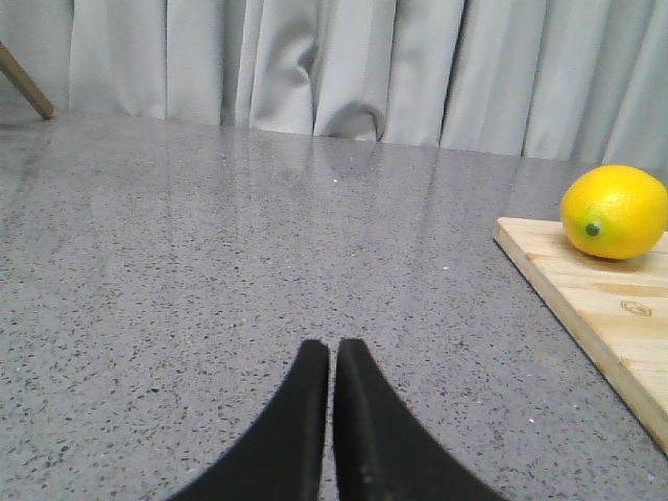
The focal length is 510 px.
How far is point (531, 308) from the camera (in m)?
0.322
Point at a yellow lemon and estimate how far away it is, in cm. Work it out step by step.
Position in the image: (614, 211)
Edge pixels: (614, 165), (614, 259)
Apparent size = 259 - 165 = 94 px
Real size ≈ 6.5 cm
Distance = focal length * real size / apparent size = 510 * 6.5 / 94 = 35.3 cm
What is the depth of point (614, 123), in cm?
72.9
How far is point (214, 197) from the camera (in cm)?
45.0
